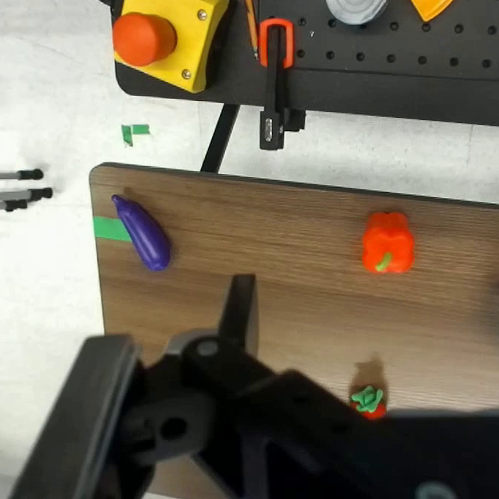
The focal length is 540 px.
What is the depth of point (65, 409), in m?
0.10
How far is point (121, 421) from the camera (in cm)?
9.8
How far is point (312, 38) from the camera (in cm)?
45.8
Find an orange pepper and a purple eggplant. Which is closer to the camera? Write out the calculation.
Orange pepper: pixel (388, 238), depth ≈ 46.8 cm
Purple eggplant: pixel (150, 242), depth ≈ 54.5 cm
Compare the depths: 46.8 < 54.5
Answer: orange pepper
